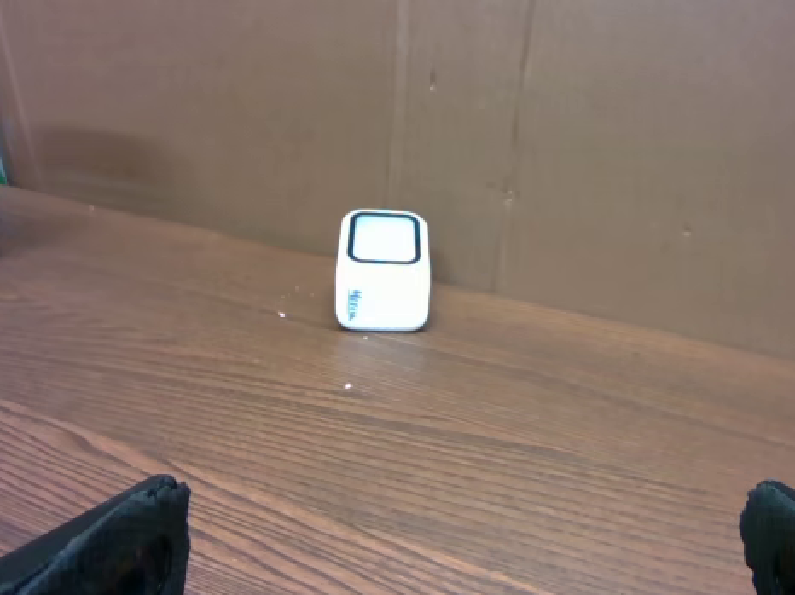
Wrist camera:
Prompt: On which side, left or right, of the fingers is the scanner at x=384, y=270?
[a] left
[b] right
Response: [a] left

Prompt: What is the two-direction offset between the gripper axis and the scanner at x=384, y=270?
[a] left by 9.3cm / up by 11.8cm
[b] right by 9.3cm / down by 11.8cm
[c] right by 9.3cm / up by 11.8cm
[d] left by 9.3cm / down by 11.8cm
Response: [d] left by 9.3cm / down by 11.8cm

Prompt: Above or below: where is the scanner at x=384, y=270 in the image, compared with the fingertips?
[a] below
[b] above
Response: [b] above

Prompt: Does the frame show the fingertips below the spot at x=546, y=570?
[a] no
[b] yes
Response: [a] no

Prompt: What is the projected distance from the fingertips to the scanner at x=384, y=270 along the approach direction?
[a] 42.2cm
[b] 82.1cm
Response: [a] 42.2cm

